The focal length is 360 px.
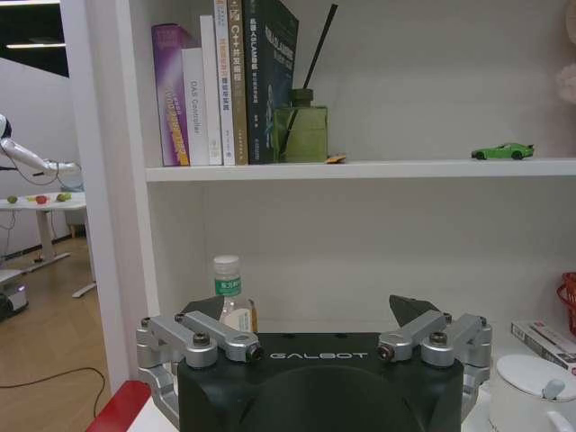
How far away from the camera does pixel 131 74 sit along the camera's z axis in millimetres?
464

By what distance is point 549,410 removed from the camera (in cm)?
38.4

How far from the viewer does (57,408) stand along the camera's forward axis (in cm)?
159.1

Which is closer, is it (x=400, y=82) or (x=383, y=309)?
(x=400, y=82)

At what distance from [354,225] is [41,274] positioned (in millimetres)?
3659

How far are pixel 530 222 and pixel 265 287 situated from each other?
21.62 inches

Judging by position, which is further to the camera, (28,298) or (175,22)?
(28,298)

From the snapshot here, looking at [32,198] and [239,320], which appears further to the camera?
[32,198]

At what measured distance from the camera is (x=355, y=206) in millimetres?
715

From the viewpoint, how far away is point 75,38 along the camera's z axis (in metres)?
0.695

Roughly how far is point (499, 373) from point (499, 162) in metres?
0.265

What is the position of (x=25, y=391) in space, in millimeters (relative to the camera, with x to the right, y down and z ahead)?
(-1282, 828, 1715)

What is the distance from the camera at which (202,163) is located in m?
0.538

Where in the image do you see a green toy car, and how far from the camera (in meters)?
[502, 150], 0.519 meters

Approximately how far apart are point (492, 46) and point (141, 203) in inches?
26.04

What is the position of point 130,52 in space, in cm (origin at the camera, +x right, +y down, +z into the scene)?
(-20.7, -22.0, 45.9)

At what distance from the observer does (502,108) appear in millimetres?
657

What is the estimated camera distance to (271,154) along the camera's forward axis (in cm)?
56.2
